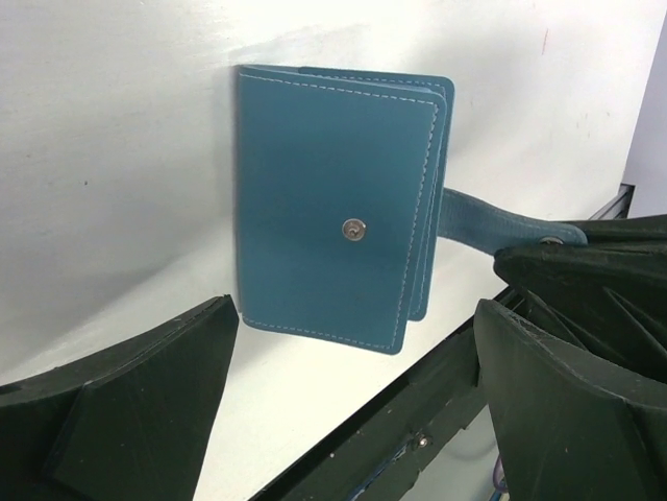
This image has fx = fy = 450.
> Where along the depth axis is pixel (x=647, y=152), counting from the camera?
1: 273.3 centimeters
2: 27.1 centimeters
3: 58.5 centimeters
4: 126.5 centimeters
3
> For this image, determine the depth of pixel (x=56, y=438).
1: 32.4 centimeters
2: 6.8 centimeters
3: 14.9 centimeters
2
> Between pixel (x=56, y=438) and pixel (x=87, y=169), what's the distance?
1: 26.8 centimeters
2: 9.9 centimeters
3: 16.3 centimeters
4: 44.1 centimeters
2
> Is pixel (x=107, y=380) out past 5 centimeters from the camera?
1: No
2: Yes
2
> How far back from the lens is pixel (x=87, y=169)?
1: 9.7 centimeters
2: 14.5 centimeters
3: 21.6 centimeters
2
